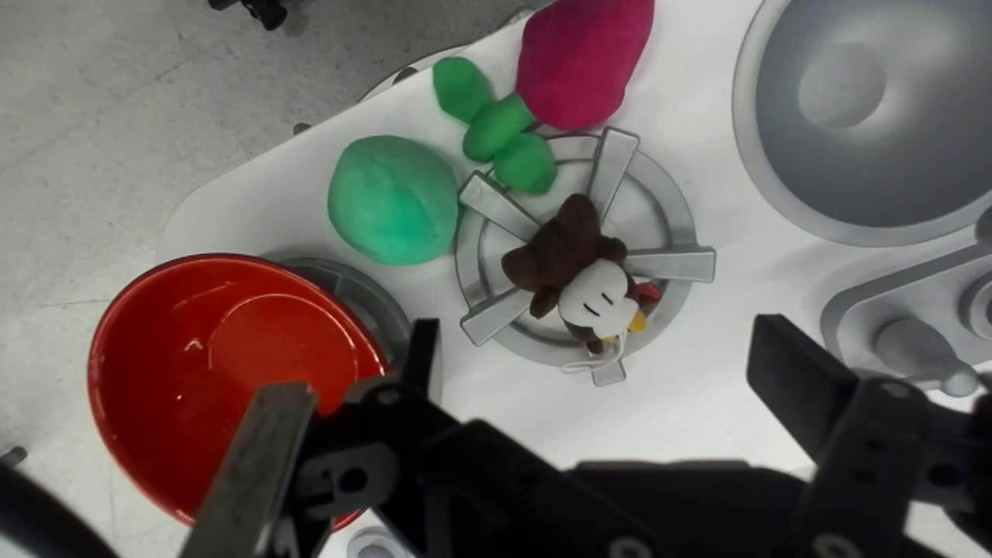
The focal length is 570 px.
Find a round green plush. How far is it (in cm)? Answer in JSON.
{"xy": [394, 202], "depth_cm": 27.0}
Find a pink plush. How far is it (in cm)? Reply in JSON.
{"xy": [581, 62], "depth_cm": 26.2}
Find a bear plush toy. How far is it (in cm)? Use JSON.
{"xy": [562, 256], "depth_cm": 28.3}
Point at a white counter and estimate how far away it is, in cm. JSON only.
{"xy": [697, 387], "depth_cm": 34.3}
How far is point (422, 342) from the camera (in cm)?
14.0
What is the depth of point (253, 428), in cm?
10.3
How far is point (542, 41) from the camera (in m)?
0.272
